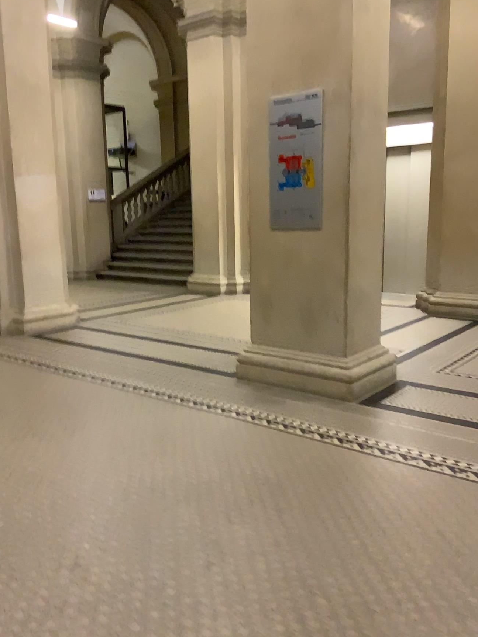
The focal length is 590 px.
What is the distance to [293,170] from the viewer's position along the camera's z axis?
13.6ft

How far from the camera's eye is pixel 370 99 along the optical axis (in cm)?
401

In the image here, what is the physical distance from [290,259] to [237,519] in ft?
7.10

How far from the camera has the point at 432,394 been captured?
4.24 meters

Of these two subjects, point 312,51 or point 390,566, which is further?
point 312,51

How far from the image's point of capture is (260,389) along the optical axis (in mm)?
4372

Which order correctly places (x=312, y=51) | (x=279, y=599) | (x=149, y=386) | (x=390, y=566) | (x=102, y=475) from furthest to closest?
(x=149, y=386)
(x=312, y=51)
(x=102, y=475)
(x=390, y=566)
(x=279, y=599)

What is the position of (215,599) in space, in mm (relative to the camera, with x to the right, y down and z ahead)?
(-79, 961, 2021)

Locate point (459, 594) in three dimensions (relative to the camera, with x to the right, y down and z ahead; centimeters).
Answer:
(75, 94, 204)

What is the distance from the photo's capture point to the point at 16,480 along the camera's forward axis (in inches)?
117

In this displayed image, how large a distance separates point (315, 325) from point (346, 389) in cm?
49

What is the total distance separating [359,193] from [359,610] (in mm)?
2821

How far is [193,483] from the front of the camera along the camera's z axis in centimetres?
290

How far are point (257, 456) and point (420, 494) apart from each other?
88 centimetres

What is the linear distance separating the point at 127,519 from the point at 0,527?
55cm

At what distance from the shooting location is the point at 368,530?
96.3 inches

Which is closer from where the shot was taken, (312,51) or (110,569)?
(110,569)

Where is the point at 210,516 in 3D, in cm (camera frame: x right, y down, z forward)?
(-13, 86, 258)

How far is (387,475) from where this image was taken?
116 inches

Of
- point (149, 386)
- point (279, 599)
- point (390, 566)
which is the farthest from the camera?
point (149, 386)

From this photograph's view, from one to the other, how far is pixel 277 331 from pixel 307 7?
7.27 feet

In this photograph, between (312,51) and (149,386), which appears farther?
(149,386)

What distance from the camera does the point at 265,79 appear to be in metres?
4.18
